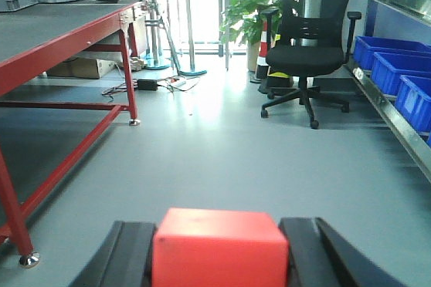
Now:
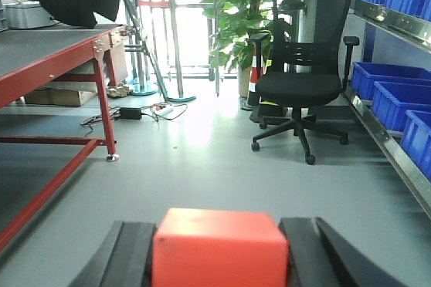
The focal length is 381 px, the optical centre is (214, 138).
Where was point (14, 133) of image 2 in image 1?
[41, 102]
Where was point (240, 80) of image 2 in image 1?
[249, 55]
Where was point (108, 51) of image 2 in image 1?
[131, 24]
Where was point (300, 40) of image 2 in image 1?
[306, 16]
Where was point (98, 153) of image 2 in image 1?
[121, 118]
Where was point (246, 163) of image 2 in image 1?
[256, 128]
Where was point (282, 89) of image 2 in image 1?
[290, 59]
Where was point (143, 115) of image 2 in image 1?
[159, 86]
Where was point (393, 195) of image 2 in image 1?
[388, 153]
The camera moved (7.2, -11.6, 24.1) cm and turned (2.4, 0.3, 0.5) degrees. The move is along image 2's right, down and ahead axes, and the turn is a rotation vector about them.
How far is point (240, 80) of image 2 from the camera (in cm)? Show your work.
Same point in image 1: (249, 55)
Lens distortion: small
Corrected for the turn = (249, 55) rotated by (-2.4, -0.3, -0.5) degrees = (246, 71)
Shift in y = 71 - 80 = -9 px, too small to triangulate
Depth ≈ 332.2 cm
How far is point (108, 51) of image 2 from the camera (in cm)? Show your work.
Same point in image 1: (131, 24)
Lens distortion: small
Corrected for the turn = (131, 24) rotated by (-2.4, -0.3, -0.5) degrees = (129, 42)
Shift in x = 129 - 108 = 21 px
Pixels from centre = 129 - 214 = -85 px
Depth = (focal length * move right - pixels from centre * move ahead) / shift = (381 * 7.2 - (-85) * 24.1) / 21 = (2743.2 - (-2048.5)) / 21 = 4791.7 / 21 = 228.2 cm
